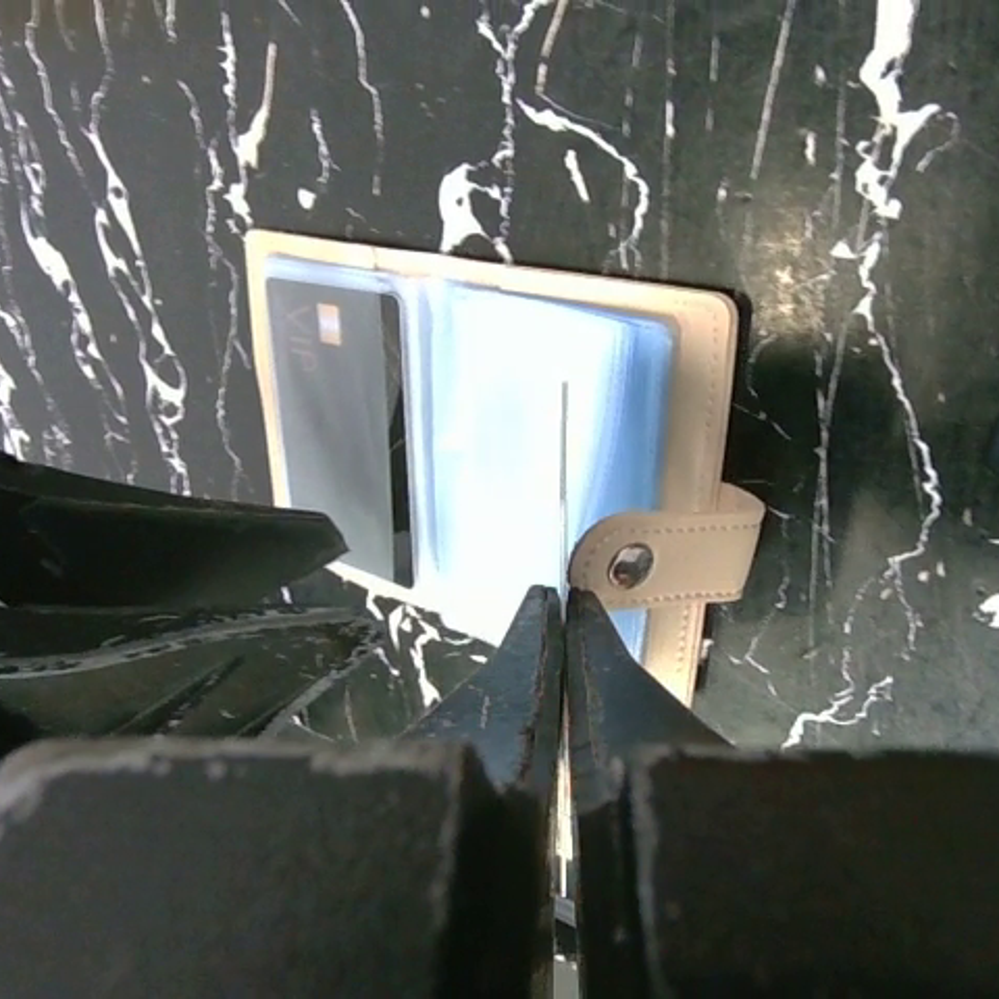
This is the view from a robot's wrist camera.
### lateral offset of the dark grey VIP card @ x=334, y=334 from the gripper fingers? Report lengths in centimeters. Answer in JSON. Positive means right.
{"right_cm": -6.7}

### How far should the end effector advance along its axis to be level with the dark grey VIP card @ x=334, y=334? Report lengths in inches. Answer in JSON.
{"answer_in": 4.2}

